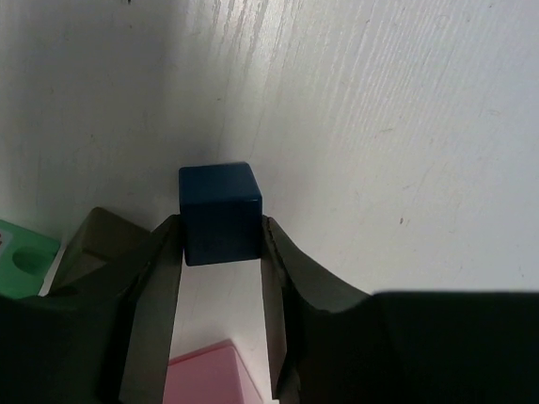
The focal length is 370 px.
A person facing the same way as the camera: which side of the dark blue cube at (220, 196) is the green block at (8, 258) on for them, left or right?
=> left
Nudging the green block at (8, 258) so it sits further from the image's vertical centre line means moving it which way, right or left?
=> left
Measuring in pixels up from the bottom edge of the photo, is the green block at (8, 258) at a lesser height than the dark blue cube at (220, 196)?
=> yes
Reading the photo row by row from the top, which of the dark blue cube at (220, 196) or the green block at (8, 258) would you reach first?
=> the dark blue cube
